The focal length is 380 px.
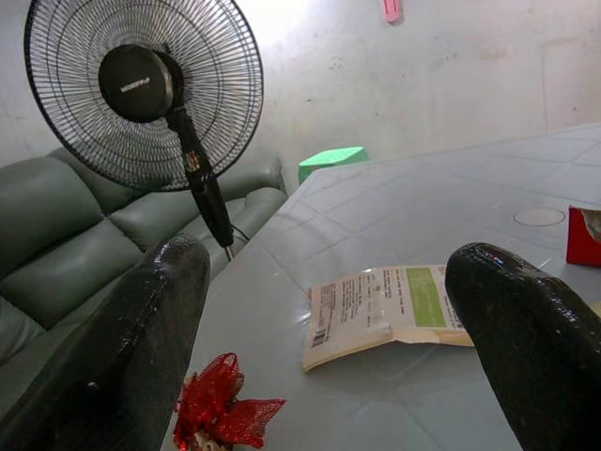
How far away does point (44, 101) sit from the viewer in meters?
0.694

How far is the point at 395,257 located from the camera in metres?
0.435

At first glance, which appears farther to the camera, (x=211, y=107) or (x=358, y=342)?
(x=211, y=107)

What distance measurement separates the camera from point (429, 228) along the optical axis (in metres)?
0.483

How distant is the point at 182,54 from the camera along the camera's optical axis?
72.7 cm

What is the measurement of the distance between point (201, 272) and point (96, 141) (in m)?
0.757

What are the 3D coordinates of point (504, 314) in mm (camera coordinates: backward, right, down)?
(-78, 41, 18)

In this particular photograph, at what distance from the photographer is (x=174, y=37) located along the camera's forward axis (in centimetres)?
70.8

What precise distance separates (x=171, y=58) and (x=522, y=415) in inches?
30.41

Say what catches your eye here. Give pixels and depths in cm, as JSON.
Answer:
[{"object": "red ribbon bow", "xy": [222, 410], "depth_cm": 23.4}]

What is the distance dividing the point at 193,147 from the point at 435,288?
66.2 cm

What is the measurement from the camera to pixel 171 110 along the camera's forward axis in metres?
0.734

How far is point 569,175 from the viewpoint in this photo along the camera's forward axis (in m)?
0.530

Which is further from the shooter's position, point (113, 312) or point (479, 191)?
point (479, 191)

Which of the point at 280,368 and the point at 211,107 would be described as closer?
the point at 280,368

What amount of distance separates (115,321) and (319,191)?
27.56 inches

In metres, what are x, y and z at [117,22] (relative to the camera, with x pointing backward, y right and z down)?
(-0.668, -0.328, -0.358)

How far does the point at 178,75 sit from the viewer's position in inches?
28.36
